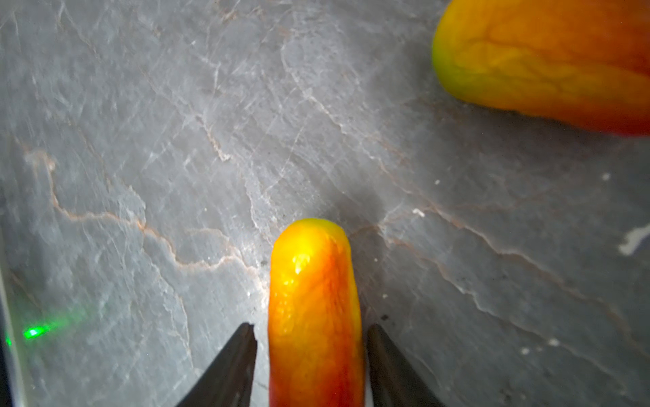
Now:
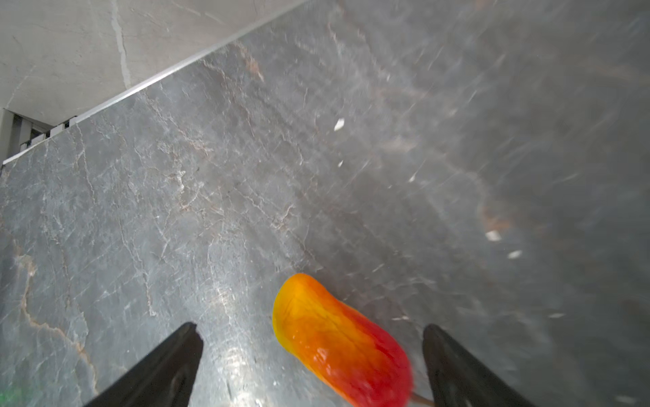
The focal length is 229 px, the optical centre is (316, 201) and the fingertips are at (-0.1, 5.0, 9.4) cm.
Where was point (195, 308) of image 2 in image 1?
[284, 131]
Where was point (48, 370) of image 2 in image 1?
[111, 258]
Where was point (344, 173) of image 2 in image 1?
out of view
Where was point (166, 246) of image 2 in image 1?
[217, 73]
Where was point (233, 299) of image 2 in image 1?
[338, 102]
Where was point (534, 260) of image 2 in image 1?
out of view
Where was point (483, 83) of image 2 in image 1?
out of view
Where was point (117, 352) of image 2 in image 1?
[192, 214]
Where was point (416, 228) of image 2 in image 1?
out of view
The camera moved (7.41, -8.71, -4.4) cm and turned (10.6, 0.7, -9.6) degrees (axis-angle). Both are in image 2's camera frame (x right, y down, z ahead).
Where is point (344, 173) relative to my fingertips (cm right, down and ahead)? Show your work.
Match in image 1: out of view, so can't triangulate
Estimated depth ≈ 17.2 cm
Right of the camera = (x - centre x) · depth / focal length = (344 - 316) · 17.2 / 229 = 2.1 cm
Down from the camera = (y - centre y) · depth / focal length = (173 - 201) · 17.2 / 229 = -2.1 cm
From the fingertips = (right, down, depth) - fingertips = (2.1, -2.1, 17.2) - (-0.1, 5.0, 9.4) = (2.2, -7.1, 7.8) cm
Is that point where the fingertips would close? no
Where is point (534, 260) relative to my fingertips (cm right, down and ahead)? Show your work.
Match in image 1: out of view, so can't triangulate
Estimated depth ≈ 13.1 cm
Right of the camera ≈ 12.6 cm
Down from the camera ≈ 3.2 cm
From the fingertips = (right, down, depth) - fingertips = (12.6, 3.2, 13.1) - (-0.1, 5.0, 9.4) = (12.7, -1.8, 3.7) cm
Is that point where the fingertips would close? no
